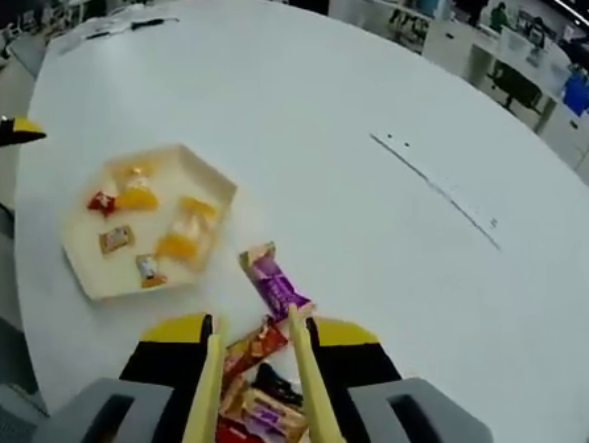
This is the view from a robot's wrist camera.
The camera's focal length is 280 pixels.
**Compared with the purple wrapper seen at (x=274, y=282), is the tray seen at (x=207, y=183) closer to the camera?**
No

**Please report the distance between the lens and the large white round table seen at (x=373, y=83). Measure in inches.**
Roughly 22.8 in

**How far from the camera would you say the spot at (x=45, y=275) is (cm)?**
Roughly 23.3 cm

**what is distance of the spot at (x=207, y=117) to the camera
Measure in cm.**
Roughly 43.6 cm

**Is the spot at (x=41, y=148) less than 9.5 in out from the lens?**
No

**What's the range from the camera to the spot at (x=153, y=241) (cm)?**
Roughly 28.1 cm

